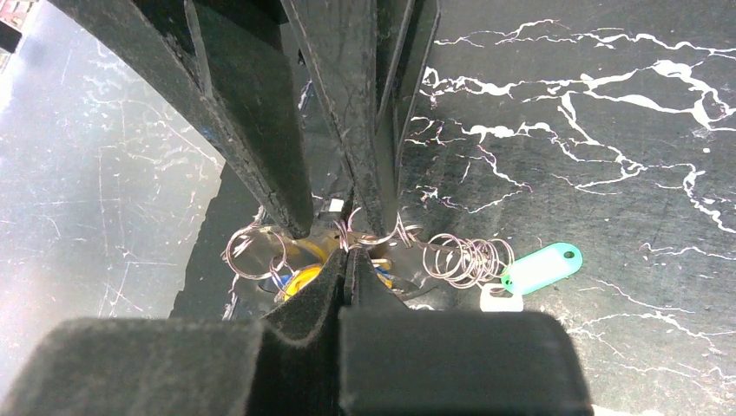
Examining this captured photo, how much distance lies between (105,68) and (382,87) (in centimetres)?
44.2

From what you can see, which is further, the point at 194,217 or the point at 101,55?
the point at 101,55

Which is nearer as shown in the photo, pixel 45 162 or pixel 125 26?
pixel 125 26

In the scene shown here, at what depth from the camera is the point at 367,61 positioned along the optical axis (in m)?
0.082

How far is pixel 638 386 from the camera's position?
0.205 metres

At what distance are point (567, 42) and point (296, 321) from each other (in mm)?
283

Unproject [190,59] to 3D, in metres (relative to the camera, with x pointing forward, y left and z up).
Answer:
(0.089, 0.043, 0.036)

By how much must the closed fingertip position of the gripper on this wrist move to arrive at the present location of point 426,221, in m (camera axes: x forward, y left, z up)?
(0.113, -0.048, 0.011)

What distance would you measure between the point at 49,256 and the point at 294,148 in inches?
14.76

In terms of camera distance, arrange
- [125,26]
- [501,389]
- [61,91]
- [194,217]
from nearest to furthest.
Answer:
[501,389], [125,26], [194,217], [61,91]

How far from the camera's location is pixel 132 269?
0.327 meters

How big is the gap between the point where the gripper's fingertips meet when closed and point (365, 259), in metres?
0.023

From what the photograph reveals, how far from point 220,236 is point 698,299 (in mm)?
321

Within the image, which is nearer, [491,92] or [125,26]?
[125,26]

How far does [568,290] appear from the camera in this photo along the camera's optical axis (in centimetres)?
22.6

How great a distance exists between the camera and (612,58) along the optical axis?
25.2 centimetres

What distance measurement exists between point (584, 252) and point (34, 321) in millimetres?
466

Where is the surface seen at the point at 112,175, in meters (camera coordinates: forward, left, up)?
(0.364, 0.250, 0.036)

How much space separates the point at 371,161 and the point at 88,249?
367 mm

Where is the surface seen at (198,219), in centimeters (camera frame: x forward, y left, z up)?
(31.9, 14.5, -0.7)

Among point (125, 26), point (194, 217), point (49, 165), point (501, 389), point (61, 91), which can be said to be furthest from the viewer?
point (61, 91)

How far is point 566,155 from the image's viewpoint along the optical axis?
0.806ft

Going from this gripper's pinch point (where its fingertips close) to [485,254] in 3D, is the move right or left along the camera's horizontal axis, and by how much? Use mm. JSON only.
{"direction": "right", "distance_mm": 83}

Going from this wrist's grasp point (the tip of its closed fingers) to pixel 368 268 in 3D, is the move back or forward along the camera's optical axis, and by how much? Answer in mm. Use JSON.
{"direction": "back", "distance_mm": 33}

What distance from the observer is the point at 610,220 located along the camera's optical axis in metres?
0.229

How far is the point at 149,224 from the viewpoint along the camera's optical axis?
0.334 metres

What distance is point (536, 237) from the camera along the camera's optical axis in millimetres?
239
